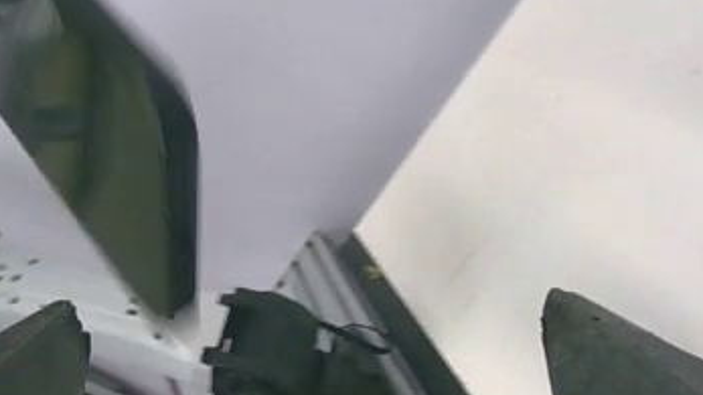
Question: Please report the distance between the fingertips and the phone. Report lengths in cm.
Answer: 7.0

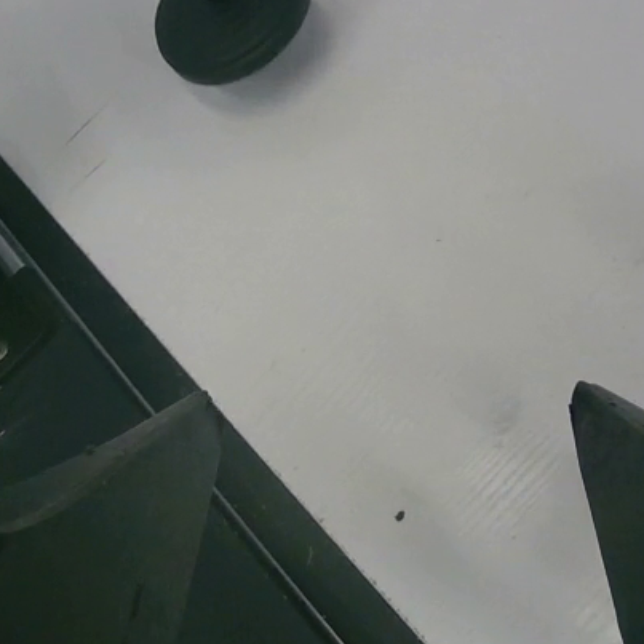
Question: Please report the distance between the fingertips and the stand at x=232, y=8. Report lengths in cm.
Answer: 36.3

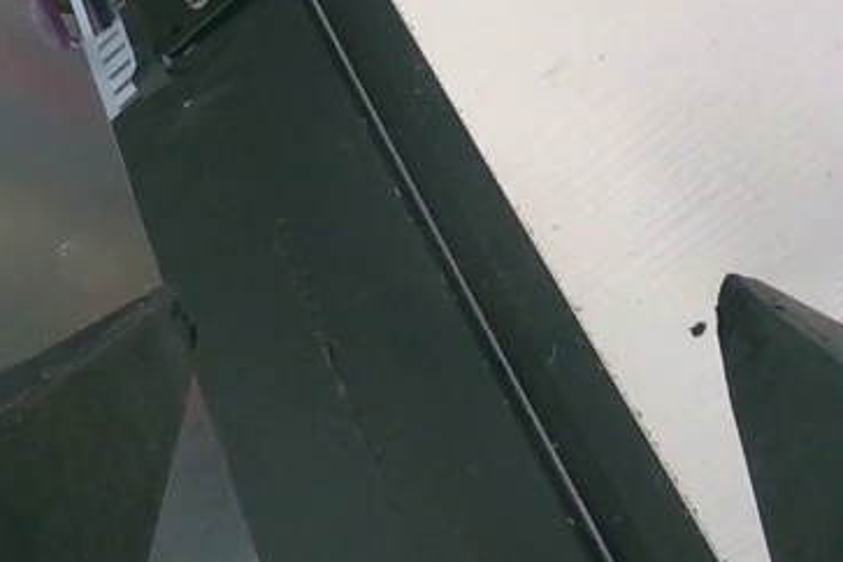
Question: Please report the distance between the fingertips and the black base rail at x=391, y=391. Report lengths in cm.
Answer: 22.8

